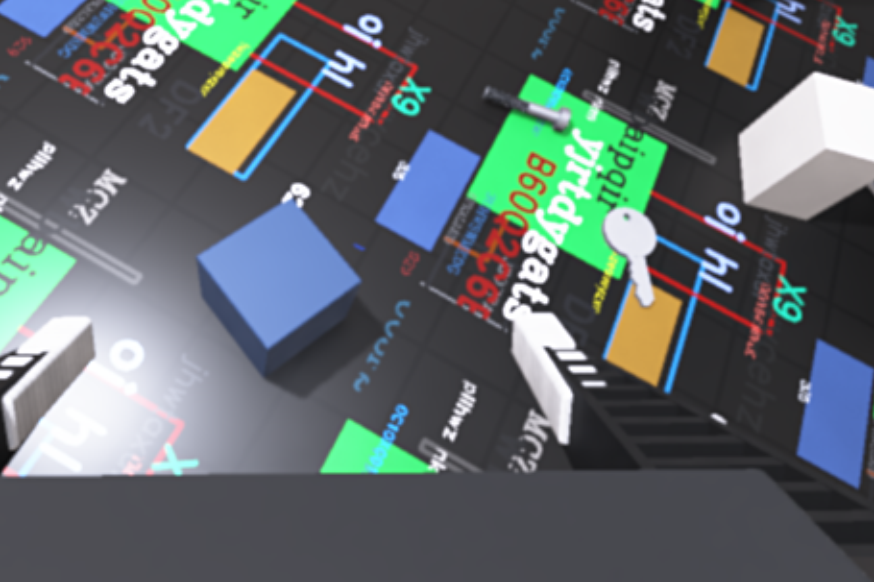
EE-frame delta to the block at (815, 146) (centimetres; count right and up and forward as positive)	[+19.9, +2.1, +14.2]
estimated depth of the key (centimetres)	28.0
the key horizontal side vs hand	right
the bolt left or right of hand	right
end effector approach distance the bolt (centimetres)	17.6
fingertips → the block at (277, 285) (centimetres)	7.4
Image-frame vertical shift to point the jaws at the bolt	up
